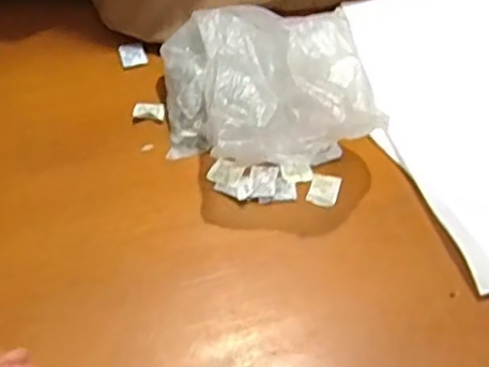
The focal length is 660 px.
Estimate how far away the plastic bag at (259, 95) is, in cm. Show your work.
Endpoints: (167, 115), (384, 115)
Actual span ≈ 21.8 cm
Span in the image = 384 - 167 = 217 px
Distance from the camera = focal length × actual span / span in the image = 660 × 21.8 / 217 = 66.3 cm
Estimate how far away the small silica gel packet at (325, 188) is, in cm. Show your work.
Endpoints: (327, 175), (320, 207)
Actual span ≈ 3.4 cm
Span in the image = √((327 - 320)² + (207 - 175)²) = 33 px
Distance from the camera = focal length × actual span / span in the image = 660 × 3.4 / 33 = 68.0 cm
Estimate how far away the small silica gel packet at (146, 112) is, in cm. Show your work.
Endpoints: (132, 111), (165, 112)
Actual span ≈ 3.7 cm
Span in the image = √((165 - 132)² + (112 - 111)²) = 33 px
Distance from the camera = focal length × actual span / span in the image = 660 × 3.7 / 33 = 74.0 cm
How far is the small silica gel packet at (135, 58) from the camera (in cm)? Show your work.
Endpoints: (119, 59), (146, 53)
Actual span ≈ 3.3 cm
Span in the image = √((146 - 119)² + (59 - 53)²) = 28 px
Distance from the camera = focal length × actual span / span in the image = 660 × 3.3 / 28 = 77.8 cm
